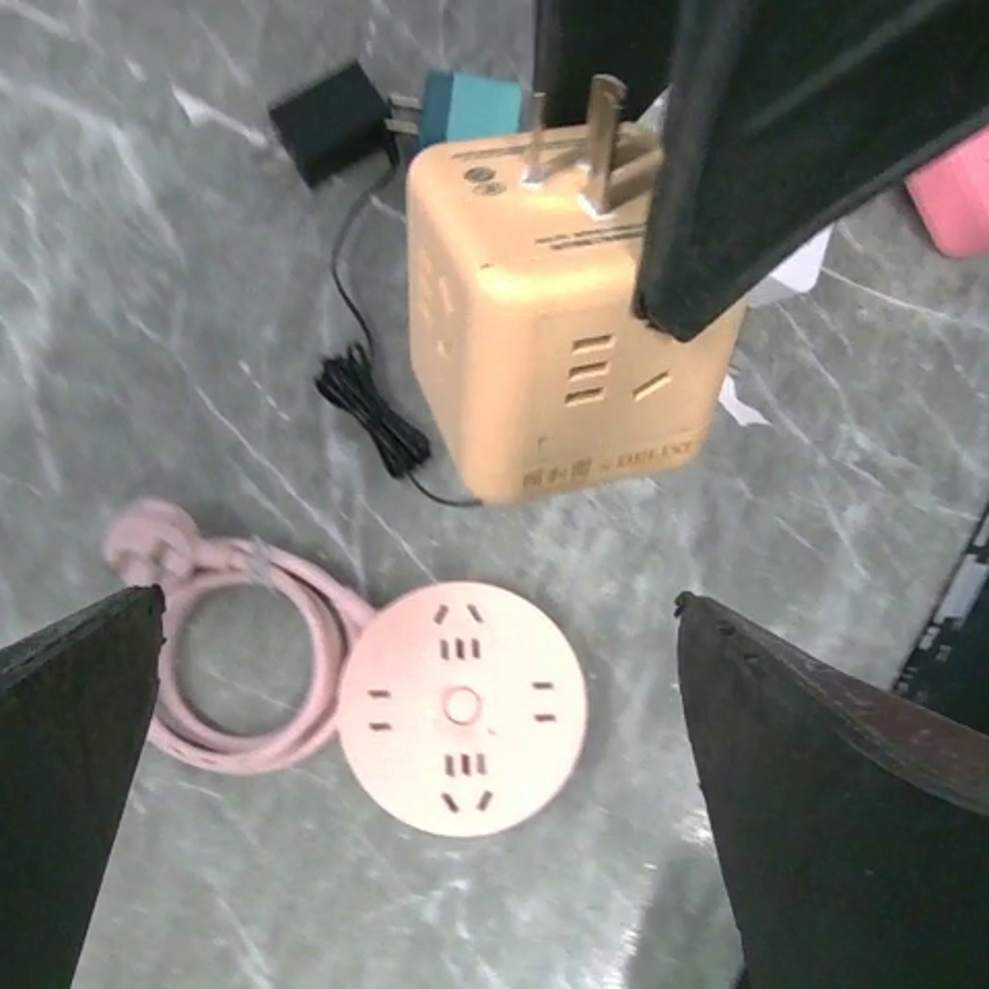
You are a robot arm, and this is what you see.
Q: If this photo were mirrored horizontally, would the tan cube adapter appear to the right or left of the pink power strip?
[A] right [B] left
A: A
Q: Would a gripper moving from the pink power strip to the tan cube adapter need to go leftward in the frame?
[A] yes [B] no
A: A
Q: For which would a laser rangefinder at the camera measure a shorter light flight time: the tan cube adapter or the pink power strip?
[A] the pink power strip [B] the tan cube adapter
A: B
